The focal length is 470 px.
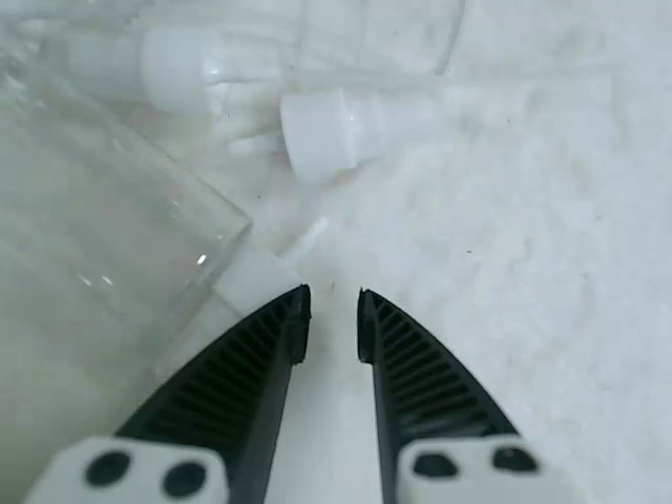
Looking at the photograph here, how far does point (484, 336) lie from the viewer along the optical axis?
0.143 meters

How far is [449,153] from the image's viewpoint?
0.145 metres

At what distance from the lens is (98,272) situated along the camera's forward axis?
0.138 metres

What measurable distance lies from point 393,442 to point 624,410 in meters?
0.099

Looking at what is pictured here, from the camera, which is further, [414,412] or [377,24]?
[377,24]

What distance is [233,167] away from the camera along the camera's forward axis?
14.2 centimetres

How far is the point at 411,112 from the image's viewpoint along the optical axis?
5.53 inches

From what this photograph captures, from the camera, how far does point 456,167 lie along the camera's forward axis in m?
0.145

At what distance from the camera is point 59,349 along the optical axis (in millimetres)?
136

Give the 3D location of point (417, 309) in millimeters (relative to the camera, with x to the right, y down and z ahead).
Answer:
(22, 17, 143)

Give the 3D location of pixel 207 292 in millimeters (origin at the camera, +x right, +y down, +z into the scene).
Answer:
(-41, 12, 142)

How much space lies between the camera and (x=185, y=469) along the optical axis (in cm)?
7.1

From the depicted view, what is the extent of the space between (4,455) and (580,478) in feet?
0.550

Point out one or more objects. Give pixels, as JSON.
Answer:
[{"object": "clear bottle", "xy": [96, 242]}]

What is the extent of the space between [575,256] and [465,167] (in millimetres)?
44

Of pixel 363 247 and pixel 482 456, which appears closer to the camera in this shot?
pixel 482 456

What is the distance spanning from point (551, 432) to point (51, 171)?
0.543 feet
